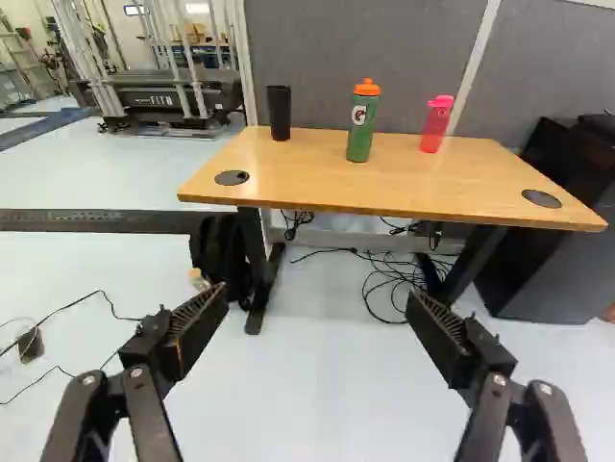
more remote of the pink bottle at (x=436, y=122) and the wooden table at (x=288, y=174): The pink bottle
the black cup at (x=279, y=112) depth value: 0.772 m
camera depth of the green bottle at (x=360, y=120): 0.634 m
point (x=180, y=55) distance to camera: 4.405 m
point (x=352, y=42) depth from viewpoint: 0.802 m
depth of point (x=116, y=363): 0.857 m
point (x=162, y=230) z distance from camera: 1.453 m
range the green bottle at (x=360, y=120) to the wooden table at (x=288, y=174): 0.249 m
